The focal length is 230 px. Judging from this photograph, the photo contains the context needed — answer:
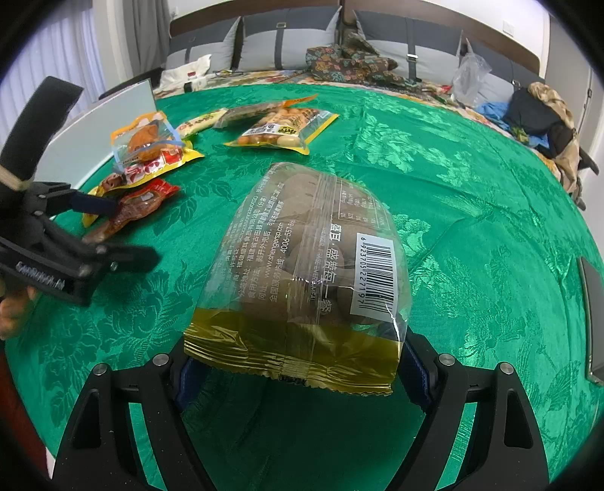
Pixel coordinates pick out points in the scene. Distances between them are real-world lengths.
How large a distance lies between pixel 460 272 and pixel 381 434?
0.11m

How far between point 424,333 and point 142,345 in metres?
0.16

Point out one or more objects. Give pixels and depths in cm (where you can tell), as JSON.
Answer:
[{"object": "green cloth", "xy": [472, 227], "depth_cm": 15.7}, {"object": "clear bag", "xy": [313, 264]}]

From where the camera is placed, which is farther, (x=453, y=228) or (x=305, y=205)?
(x=453, y=228)

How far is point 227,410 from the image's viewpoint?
8.9 cm

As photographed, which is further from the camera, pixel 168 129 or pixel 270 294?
pixel 168 129

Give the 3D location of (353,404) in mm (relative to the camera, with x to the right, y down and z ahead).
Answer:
(26, 74, 92)

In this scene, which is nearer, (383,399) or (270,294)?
(270,294)

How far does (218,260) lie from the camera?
3.15 inches

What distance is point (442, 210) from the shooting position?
168 millimetres

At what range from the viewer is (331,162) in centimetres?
21.0

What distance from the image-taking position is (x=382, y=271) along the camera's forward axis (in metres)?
0.08

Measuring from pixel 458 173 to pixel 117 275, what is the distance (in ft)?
1.12

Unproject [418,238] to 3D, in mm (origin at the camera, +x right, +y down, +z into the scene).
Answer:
(84, -8, 151)

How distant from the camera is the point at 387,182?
19.1 centimetres

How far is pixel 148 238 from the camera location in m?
0.16

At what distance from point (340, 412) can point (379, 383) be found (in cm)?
4.0

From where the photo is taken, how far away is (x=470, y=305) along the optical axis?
11.7 centimetres
